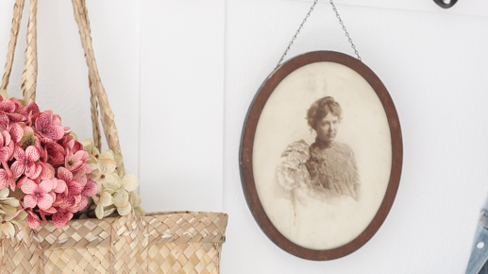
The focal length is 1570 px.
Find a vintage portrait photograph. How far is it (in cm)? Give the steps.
Location: (320, 155)
Opposite edges: (316, 258), (328, 51)
Size in pixels = sqrt((328 - 316)^2 + (258 - 51)^2) = 207 px
Physical size ≈ 25.6 cm
Distance from the camera = focal length * physical size / size in pixels = 1570 * 25.6 / 207 = 194.2 cm
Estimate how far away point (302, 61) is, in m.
1.937
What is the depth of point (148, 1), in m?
1.903
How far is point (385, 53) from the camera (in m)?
1.996
